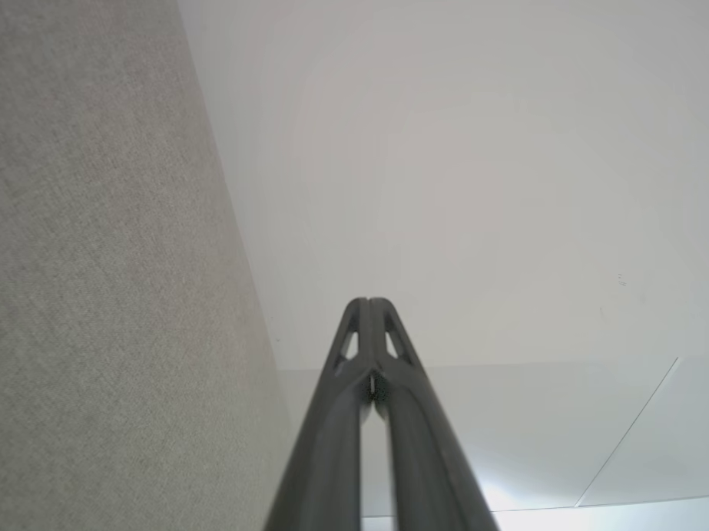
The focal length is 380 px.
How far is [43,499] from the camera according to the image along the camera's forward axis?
6.55 inches

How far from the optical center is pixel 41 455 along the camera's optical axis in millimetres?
165

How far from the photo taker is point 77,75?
0.582 feet

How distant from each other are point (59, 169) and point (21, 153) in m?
0.018

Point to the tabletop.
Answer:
(34,254)

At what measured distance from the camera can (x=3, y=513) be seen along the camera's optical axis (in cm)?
14.9

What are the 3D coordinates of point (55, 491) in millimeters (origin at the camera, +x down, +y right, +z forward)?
(103, -135, 172)

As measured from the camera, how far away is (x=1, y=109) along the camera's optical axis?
0.466ft

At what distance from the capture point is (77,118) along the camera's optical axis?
0.177m

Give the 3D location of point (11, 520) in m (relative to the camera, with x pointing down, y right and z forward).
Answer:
(0.104, -0.139, 0.151)

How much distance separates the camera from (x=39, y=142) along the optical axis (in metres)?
0.159

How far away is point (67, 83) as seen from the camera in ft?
0.565
